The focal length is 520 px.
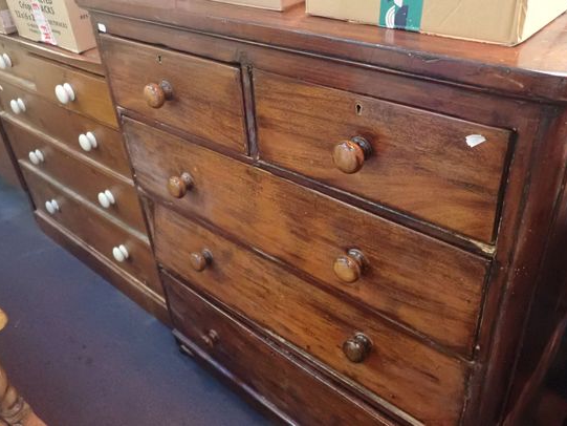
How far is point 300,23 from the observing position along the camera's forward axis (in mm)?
678

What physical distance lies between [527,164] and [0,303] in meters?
1.71

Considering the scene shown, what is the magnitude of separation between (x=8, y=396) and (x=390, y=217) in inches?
29.1

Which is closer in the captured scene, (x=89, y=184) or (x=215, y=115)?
(x=215, y=115)

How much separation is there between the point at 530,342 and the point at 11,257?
1.78m

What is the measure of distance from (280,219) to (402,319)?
25cm

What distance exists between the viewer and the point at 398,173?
2.16 ft

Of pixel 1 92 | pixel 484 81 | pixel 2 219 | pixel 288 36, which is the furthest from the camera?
pixel 2 219

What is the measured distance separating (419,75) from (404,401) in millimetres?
546

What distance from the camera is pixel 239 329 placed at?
1149 millimetres

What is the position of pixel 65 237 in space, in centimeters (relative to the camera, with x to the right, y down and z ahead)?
(-79, 9, 188)

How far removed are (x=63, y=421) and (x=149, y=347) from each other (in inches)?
11.7

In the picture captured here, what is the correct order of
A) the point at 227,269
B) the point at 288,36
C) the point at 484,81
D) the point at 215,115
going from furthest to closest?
the point at 227,269, the point at 215,115, the point at 288,36, the point at 484,81

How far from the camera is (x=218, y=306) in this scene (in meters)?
1.18

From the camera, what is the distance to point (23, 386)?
4.72 ft

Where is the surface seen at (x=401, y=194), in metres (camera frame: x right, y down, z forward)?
(0.15, -0.02, 0.67)

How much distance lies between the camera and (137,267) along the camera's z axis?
1559 millimetres

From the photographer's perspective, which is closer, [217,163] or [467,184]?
[467,184]

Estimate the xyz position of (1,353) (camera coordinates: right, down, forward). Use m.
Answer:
(-0.84, 0.42, 1.55)

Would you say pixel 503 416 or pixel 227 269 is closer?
pixel 503 416

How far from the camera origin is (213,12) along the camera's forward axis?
765 millimetres

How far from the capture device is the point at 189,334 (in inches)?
54.1

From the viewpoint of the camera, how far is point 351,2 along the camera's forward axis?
2.13ft
